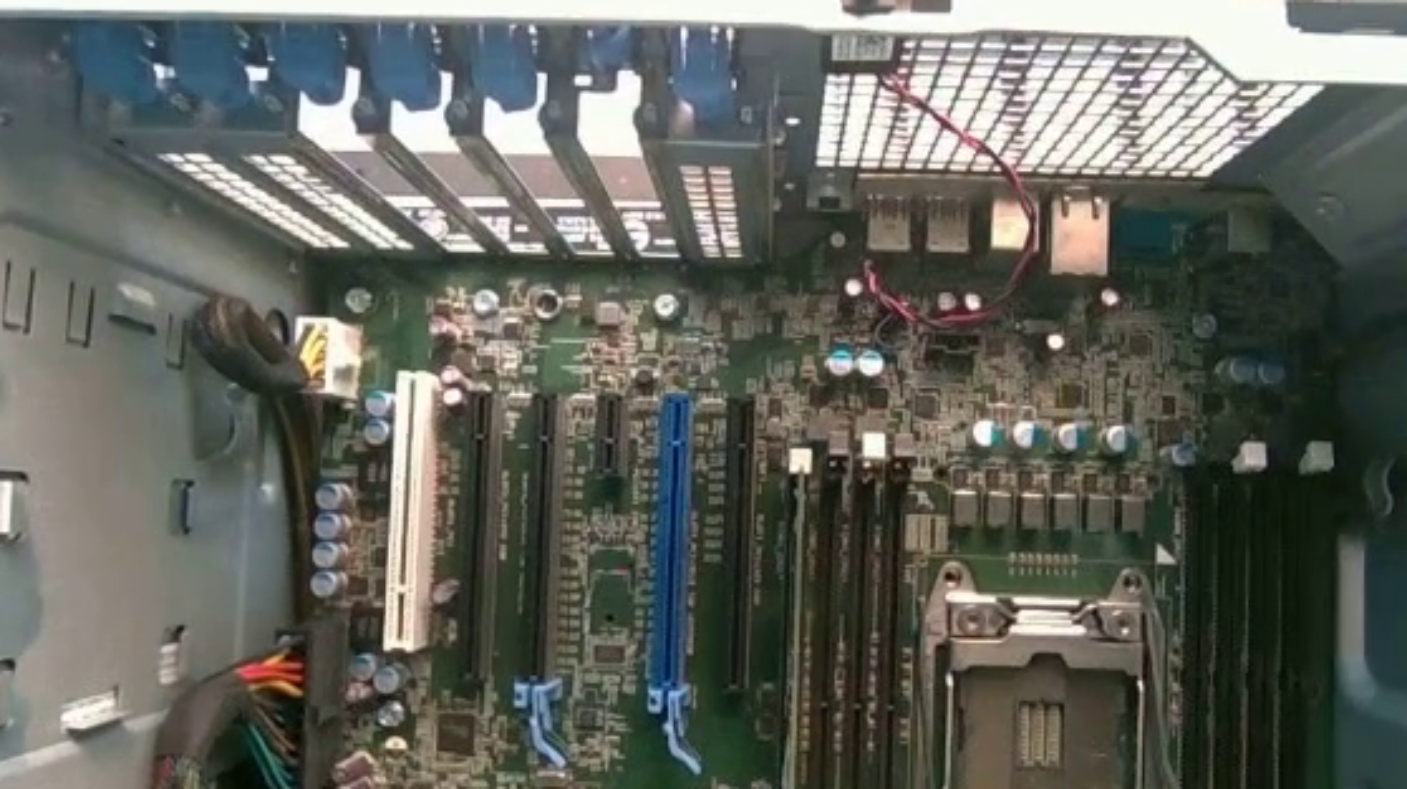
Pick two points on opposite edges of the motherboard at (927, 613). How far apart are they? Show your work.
Physical size ~ 29.6 cm
Endpoints: (351, 613), (1287, 613)
Size in pixels = 1287 - 351 = 936 px
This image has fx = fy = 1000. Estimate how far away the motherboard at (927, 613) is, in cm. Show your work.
Distance = focal length * physical size / size in pixels = 1000 * 29.6 / 936 = 31.6 cm
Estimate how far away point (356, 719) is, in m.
0.316
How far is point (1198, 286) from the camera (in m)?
0.317
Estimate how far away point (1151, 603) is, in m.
0.310
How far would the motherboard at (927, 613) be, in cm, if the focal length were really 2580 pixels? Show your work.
Distance = focal length * physical size / size in pixels = 2580 * 29.6 / 936 = 81.6 cm
